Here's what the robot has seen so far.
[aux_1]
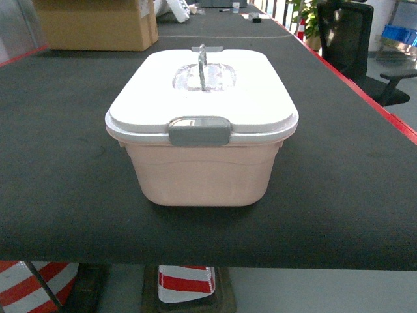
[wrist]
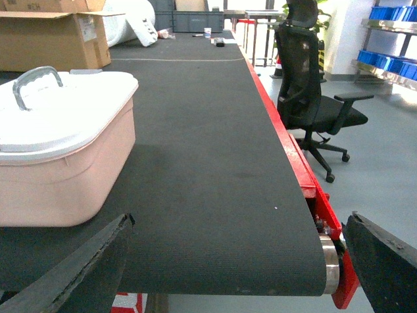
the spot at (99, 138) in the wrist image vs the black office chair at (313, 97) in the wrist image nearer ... spot at (99, 138) in the wrist image
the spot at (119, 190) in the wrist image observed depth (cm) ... 46.9
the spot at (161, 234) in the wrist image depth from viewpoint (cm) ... 38.6
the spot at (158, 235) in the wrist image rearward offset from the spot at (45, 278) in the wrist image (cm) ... 31.5
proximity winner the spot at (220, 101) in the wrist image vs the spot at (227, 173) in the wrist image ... spot at (227, 173) in the wrist image
